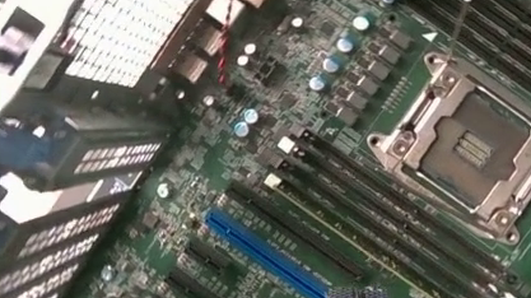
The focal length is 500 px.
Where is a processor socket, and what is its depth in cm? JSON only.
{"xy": [470, 148], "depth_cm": 28.4}
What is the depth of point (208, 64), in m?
0.28
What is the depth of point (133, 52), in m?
0.23
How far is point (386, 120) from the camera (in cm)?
28.6
